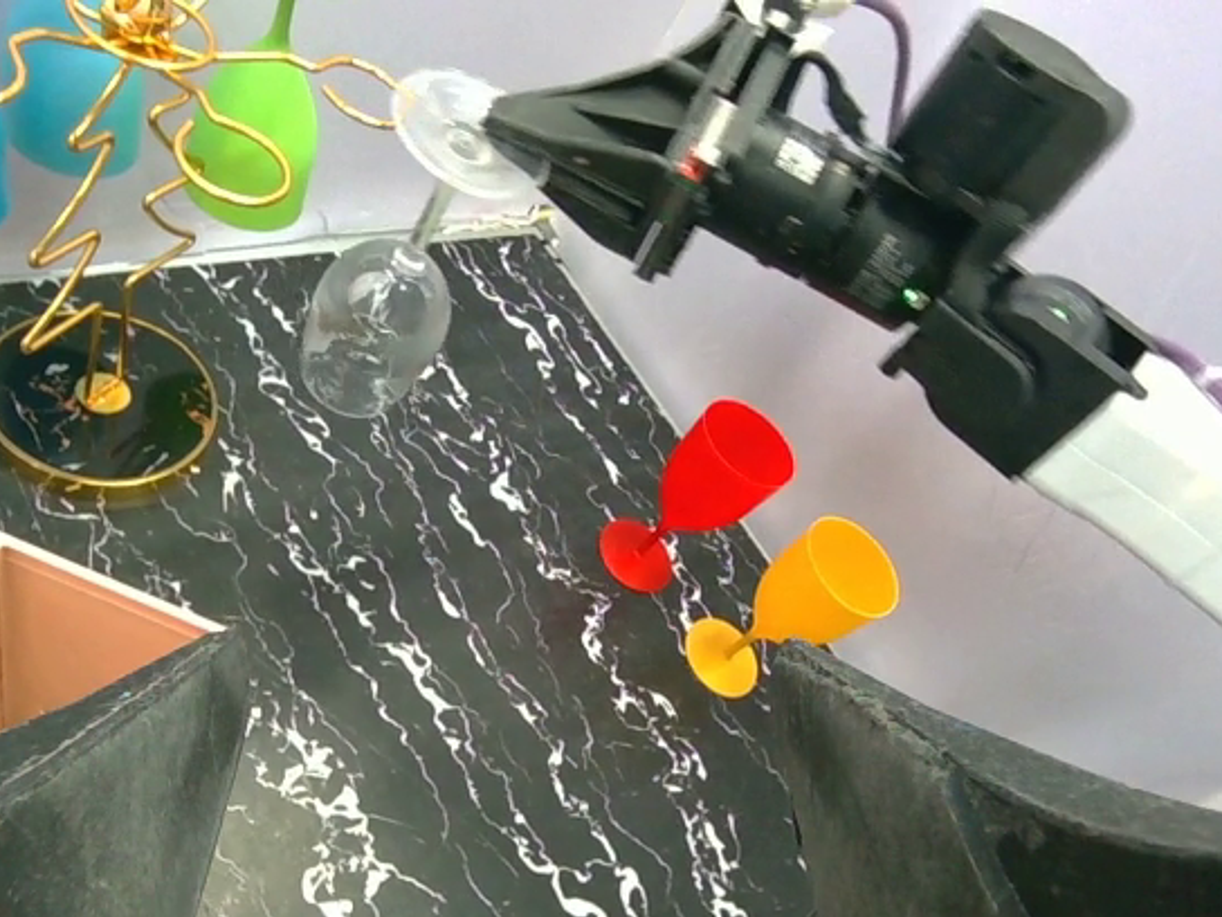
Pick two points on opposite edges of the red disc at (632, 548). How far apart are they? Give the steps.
True span: about 7.1 cm
Endpoints: (617, 519), (653, 589)
Span in the image = sqrt((653 - 617)^2 + (589 - 519)^2) = 79 px
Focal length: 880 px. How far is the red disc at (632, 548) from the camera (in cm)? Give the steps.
Distance from the camera = focal length * true span / span in the image = 880 * 7.1 / 79 = 79.1 cm
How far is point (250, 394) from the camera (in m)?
0.695
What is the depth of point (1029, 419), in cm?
35.3
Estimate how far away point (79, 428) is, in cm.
59.6
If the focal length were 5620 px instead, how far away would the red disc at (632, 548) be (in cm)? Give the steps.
Distance from the camera = focal length * true span / span in the image = 5620 * 7.1 / 79 = 505.1 cm
